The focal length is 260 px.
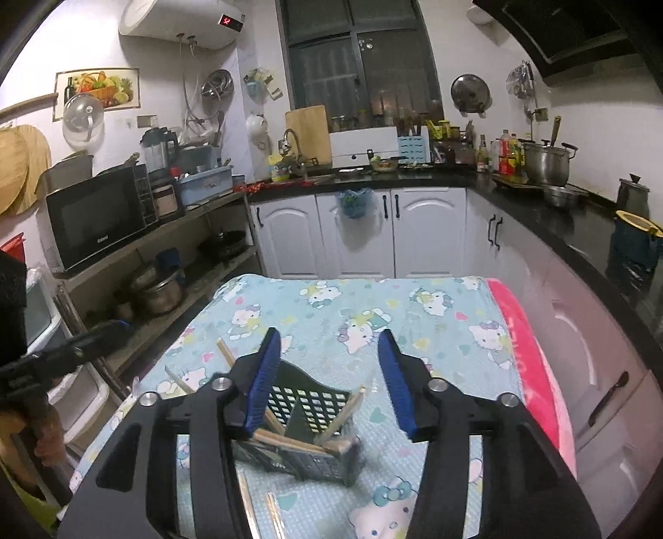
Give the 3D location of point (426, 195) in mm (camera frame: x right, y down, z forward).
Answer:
(505, -404, 1216)

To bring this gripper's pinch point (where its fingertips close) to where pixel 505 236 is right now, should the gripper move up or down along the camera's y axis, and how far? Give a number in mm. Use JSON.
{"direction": "up", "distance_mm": 161}

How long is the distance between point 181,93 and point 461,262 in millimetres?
2079

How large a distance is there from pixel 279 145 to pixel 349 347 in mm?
1479

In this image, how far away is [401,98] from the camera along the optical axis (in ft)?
4.956

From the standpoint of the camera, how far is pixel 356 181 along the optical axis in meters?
1.291

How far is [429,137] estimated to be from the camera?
1503mm

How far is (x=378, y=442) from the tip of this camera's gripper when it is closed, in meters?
0.254

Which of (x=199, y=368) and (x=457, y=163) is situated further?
(x=457, y=163)

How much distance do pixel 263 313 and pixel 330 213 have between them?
0.922m

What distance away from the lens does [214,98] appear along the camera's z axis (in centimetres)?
133.9

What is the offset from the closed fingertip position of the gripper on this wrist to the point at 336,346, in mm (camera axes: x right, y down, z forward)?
(12, 104, 339)

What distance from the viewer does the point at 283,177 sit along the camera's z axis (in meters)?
1.846

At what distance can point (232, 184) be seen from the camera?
4.684 ft

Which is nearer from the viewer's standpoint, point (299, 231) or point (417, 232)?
point (417, 232)

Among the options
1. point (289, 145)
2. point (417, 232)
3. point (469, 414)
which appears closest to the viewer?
point (469, 414)

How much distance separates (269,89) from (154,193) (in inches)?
53.66

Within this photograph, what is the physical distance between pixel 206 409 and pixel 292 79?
2.256 meters

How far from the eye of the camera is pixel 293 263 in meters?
1.620

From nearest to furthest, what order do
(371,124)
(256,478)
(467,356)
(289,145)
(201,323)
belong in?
1. (256,478)
2. (467,356)
3. (201,323)
4. (289,145)
5. (371,124)

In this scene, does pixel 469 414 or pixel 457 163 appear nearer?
pixel 469 414

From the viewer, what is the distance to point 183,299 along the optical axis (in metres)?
1.033

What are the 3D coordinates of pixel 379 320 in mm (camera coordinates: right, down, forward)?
(104, 99, 515)

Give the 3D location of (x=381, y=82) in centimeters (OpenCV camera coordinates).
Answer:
(39.3, -143.9, 150.6)

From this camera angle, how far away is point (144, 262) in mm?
1120

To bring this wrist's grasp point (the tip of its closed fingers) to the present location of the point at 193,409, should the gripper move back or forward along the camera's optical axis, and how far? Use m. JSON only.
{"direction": "back", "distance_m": 0.069}

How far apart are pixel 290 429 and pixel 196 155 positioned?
1492mm
